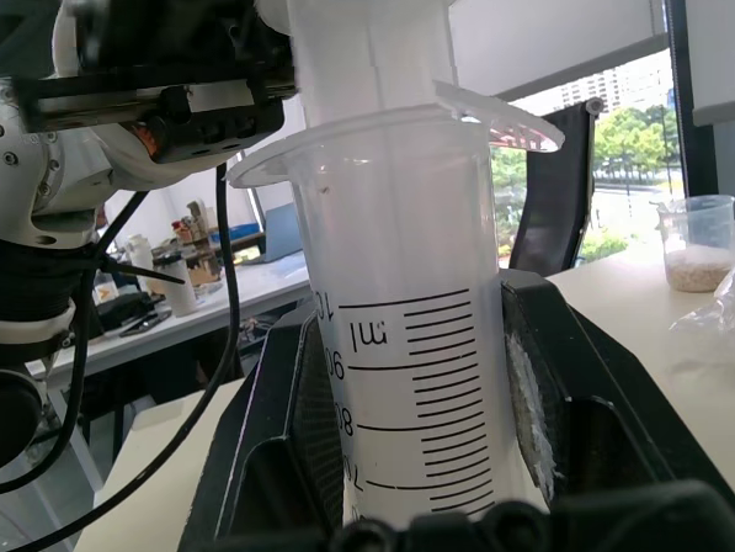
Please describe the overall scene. In the foreground, dark gripper jaws hold a translucent graduated cylinder-shaped item, with white and black robotic equipment and cables at the left. Behind them are light-coloured tables, one cluttered with assorted items and another holding a clear beaker. Trees and a building are visible through the window.
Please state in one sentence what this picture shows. A black gripper holds a large translucent syringe with black graduation marks in a room with tables and a window.
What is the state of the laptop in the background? It is open.
How far away does the syringe located at column 398, row 359 sit from the point where this was shot? Use cm. 7.5
What is the distance between the point at column 585, row 206 and the point at column 36, row 386, measured point to point? Use cm. 91.0
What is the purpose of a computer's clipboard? It temporarily stores copied or cut data so that it can be pasted elsewhere.
